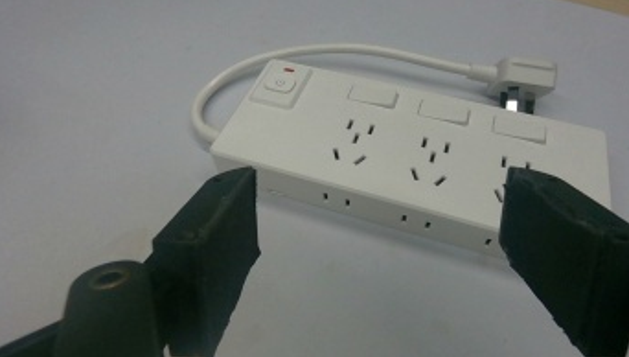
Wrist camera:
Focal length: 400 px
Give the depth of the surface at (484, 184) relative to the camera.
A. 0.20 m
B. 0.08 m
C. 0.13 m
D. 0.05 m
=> A
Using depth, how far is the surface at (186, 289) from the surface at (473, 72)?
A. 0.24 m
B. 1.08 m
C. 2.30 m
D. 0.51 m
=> A
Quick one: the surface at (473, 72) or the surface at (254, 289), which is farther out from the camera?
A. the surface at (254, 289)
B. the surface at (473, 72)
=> B
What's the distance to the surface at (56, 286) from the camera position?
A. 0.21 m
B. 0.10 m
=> A
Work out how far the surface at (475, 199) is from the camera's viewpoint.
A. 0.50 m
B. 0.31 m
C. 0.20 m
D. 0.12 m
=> C
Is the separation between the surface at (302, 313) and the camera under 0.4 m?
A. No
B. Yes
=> B
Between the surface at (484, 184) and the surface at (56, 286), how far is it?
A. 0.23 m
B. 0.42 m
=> A
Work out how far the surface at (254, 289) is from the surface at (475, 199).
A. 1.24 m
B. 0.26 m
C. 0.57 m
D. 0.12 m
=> D
